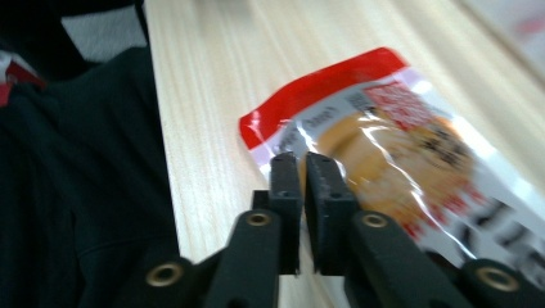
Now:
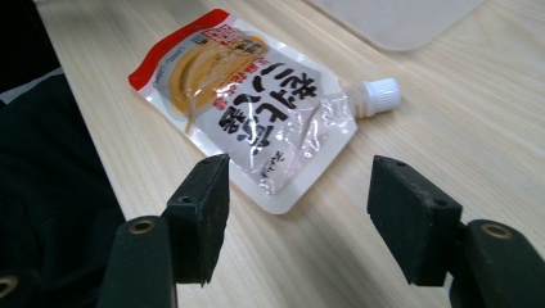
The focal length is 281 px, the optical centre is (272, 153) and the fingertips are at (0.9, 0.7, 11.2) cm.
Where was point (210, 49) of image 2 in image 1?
[379, 130]
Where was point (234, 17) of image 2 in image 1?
[414, 74]
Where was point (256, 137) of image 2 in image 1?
out of view
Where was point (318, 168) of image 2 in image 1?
out of view
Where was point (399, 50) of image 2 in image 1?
out of view
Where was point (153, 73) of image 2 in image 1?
[278, 132]
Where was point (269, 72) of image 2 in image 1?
[487, 224]
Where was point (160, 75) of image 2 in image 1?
[289, 140]
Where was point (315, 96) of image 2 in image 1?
out of view
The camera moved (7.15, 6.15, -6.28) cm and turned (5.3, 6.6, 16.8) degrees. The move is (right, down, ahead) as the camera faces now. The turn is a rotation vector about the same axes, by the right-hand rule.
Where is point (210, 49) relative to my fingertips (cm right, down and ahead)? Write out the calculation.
Match in image 1: (379, 130)
Lens distortion: small
Corrected for the turn = (379, 130) rotated by (-5.3, -6.6, -16.8) degrees = (336, 132)
Disparity in x = 336 - 210 = 126 px
Pixels from centre = 336 - 272 = 64 px
Depth = (focal length * move right - pixels from centre * move ahead) / disparity = (281 * 7.15 - 64 * (-6.28)) / 126 = (2009.15 - (-401.92)) / 126 = 2411.07 / 126 = 19.1 cm
Right of the camera = (x - centre x) * depth / focal length = (210 - 272) * 19.1 / 281 = -4.2 cm
Down from the camera = (y - centre y) * depth / focal length = (49 - 153) * 19.1 / 281 = -7.1 cm
From the fingertips = (right, down, depth) - fingertips = (-4.2, -7.1, 19.1) - (0.9, 0.7, 11.2) = (-5.1, -7.8, 7.9) cm
Between the fingers? no
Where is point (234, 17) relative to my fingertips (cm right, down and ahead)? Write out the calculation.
Match in image 1: (414, 74)
Lens distortion: small
Corrected for the turn = (414, 74) rotated by (-5.3, -6.6, -16.8) degrees = (350, 74)
Disparity in x = 350 - 234 = 116 px
Pixels from centre = 350 - 272 = 78 px
Depth = (focal length * move right - pixels from centre * move ahead) / disparity = (281 * 7.15 - 78 * (-6.28)) / 116 = (2009.15 - (-489.84)) / 116 = 2498.99 / 116 = 21.5 cm
Right of the camera = (x - centre x) * depth / focal length = (234 - 272) * 21.5 / 281 = -2.9 cm
Down from the camera = (y - centre y) * depth / focal length = (17 - 153) * 21.5 / 281 = -10.4 cm
From the fingertips = (right, down, depth) - fingertips = (-2.9, -10.4, 21.5) - (0.9, 0.7, 11.2) = (-3.8, -11.1, 10.3) cm
Between the fingers? no
